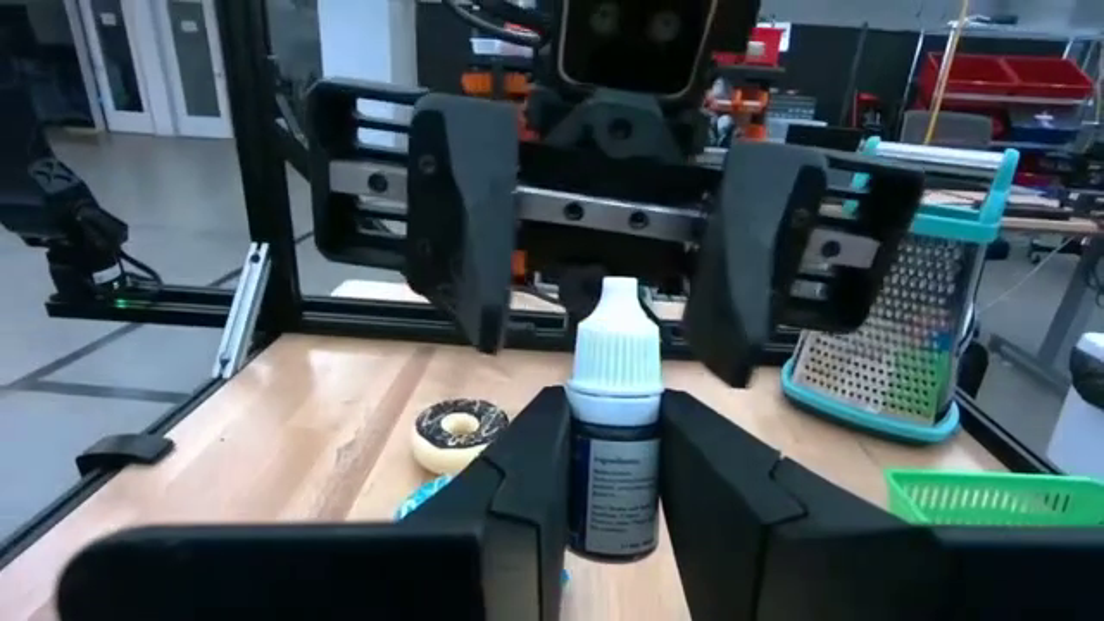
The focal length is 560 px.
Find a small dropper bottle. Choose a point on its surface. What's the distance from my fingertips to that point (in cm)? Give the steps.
Where the fingertips would meet: pixel (609, 408), depth ≈ 10.9 cm
Small dropper bottle: pixel (616, 439), depth ≈ 9.5 cm
Ahead = object depth − fingertip depth = 9.5 − 10.9 = -1.4 cm
Right of the fingertips ≈ 0.0 cm
Down from the fingertips ≈ 0.3 cm
Distance = √(ahead² + right² + down²) = √((-1.4)² + 0.0² + 0.3²) = 1.4 cm
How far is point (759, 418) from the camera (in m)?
0.532
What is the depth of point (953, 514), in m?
0.383
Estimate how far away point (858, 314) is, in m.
0.183
